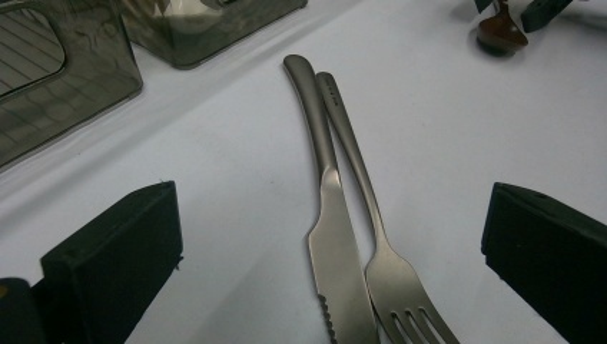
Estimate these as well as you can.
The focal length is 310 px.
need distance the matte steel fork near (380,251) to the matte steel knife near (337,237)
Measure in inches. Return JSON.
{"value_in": 0.8}
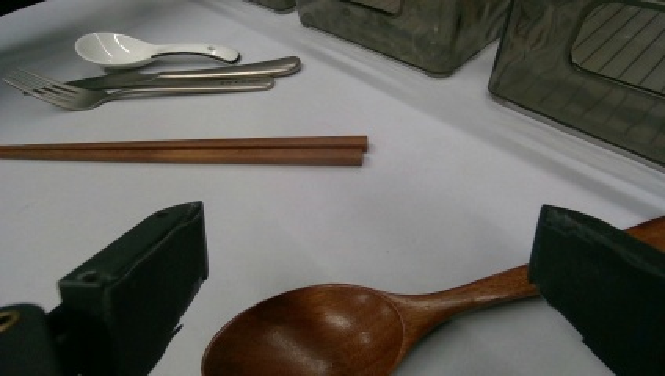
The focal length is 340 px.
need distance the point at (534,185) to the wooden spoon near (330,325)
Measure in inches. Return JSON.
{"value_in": 4.3}
